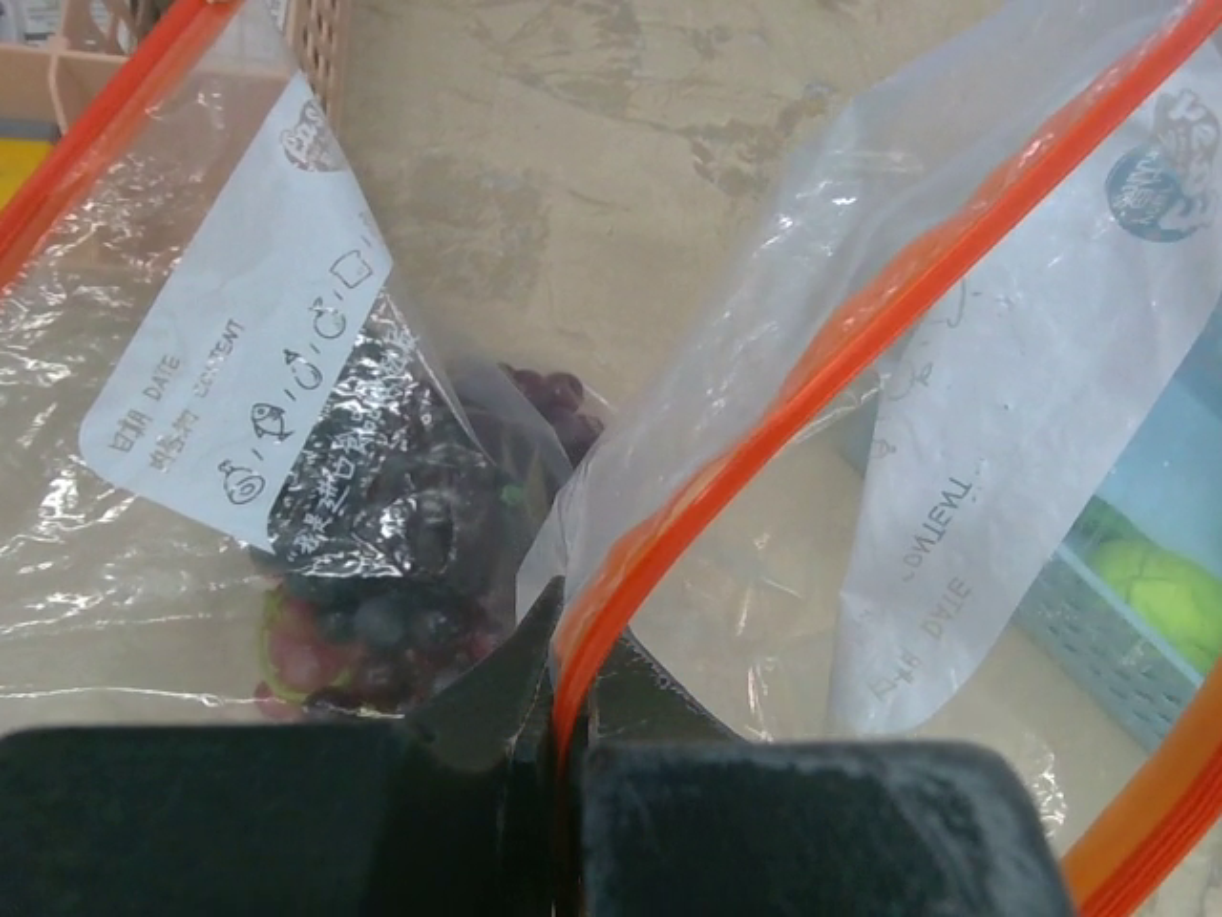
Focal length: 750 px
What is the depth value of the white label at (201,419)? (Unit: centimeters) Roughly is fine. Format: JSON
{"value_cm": 20}
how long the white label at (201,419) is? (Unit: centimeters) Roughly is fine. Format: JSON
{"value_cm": 12}
